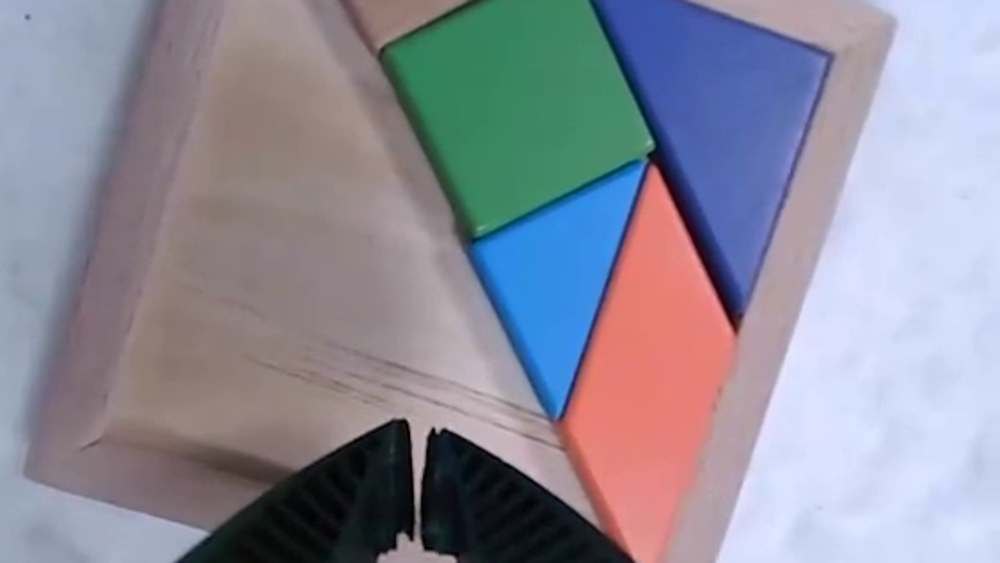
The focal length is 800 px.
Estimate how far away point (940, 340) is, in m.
0.152
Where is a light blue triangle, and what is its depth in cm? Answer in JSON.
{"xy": [565, 272], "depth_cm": 13.5}
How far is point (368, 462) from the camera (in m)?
0.117
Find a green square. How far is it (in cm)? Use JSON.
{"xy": [519, 93], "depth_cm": 13.3}
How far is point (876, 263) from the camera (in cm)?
15.0
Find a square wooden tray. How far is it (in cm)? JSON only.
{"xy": [238, 327], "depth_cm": 14.0}
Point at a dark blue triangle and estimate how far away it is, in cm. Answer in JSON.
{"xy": [716, 102], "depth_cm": 13.6}
